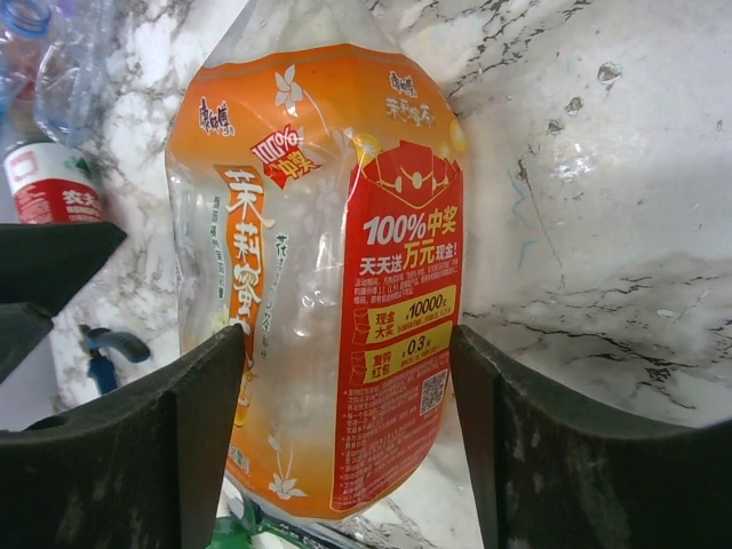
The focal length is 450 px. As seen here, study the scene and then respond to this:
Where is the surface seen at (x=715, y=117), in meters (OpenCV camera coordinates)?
(0.086, -0.040, 0.109)

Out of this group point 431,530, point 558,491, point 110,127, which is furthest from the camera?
point 110,127

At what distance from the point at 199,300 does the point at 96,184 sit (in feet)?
1.096

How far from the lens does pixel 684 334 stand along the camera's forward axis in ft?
0.396

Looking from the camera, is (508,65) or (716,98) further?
(508,65)

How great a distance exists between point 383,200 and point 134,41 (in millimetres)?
307

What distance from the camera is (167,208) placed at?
320mm

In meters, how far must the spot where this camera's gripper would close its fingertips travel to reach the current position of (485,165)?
0.074

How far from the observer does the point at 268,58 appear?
0.401 feet

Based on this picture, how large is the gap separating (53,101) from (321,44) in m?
0.355

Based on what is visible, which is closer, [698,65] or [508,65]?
[698,65]

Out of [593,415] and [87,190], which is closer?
[593,415]

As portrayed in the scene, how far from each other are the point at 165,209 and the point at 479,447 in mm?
290

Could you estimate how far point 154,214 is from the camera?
33.5cm

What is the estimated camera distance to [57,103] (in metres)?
0.360

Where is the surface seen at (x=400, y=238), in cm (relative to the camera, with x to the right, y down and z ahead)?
(0.8, -1.0, 11.7)

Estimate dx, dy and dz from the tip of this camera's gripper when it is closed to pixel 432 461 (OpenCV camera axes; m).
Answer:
(0.032, 0.058, 0.039)

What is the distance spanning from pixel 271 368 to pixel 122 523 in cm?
6.1

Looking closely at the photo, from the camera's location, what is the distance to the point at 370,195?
10.8 centimetres

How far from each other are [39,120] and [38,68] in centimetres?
4.4

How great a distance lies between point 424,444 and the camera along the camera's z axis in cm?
14.8

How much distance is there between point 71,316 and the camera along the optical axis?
0.542 metres

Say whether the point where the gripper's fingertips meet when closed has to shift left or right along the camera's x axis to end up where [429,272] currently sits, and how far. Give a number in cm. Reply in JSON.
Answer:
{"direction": "right", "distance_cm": 2.3}

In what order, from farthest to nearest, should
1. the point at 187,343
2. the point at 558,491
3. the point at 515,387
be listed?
the point at 187,343, the point at 515,387, the point at 558,491

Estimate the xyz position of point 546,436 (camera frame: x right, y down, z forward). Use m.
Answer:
(0.027, 0.024, 0.068)

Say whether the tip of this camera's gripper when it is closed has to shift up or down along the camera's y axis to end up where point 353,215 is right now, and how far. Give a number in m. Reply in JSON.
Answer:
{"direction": "up", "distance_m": 0.035}

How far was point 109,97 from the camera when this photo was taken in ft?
1.184
